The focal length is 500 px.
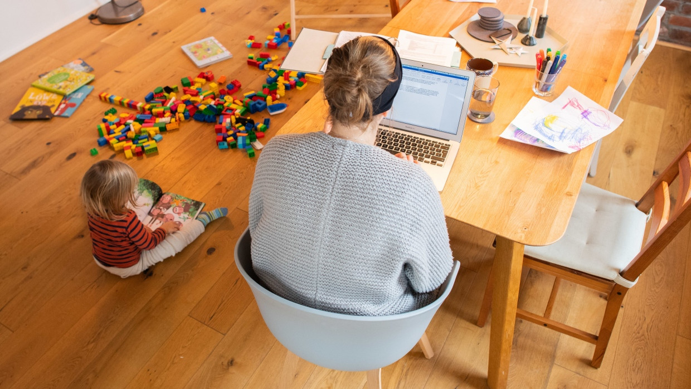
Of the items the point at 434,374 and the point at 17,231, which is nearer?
the point at 434,374

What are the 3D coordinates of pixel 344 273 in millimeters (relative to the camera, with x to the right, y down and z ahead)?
(-2, 173, 1093)

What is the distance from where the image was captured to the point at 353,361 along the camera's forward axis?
50.4 inches

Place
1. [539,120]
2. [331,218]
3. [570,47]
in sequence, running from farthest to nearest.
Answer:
1. [570,47]
2. [539,120]
3. [331,218]

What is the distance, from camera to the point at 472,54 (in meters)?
1.82

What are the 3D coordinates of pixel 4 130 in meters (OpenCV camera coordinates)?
(-1.90, -0.36, 2.76)

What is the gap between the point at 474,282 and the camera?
204cm

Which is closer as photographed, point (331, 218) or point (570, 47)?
point (331, 218)

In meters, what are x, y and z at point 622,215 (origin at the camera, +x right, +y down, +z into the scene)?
(0.91, 0.07, 1.64)

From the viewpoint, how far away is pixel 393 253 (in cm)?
107

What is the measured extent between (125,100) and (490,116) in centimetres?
214

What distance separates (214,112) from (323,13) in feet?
4.22

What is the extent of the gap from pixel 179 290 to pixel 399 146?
3.70 feet

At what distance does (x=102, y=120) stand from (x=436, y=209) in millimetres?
2331

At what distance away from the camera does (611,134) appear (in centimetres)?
264

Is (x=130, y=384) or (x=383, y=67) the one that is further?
(x=130, y=384)

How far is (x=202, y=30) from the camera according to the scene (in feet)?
11.2

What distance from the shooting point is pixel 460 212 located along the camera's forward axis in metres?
1.33

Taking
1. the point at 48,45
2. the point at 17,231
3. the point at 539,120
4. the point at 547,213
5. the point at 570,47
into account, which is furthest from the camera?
the point at 48,45

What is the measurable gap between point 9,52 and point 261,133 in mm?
1960

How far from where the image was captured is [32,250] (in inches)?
86.0

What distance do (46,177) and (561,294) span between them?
2477 millimetres

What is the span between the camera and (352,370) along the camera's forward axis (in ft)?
4.33
